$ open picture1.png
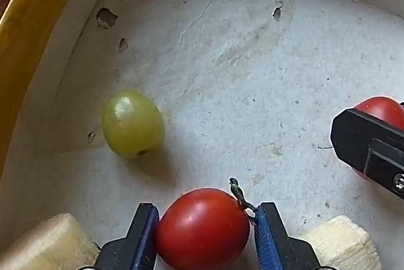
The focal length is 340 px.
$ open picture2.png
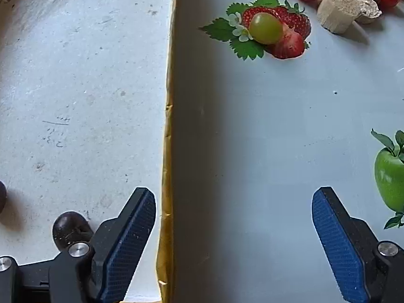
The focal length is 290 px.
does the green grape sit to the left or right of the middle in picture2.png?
right
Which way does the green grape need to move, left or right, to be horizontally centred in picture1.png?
right
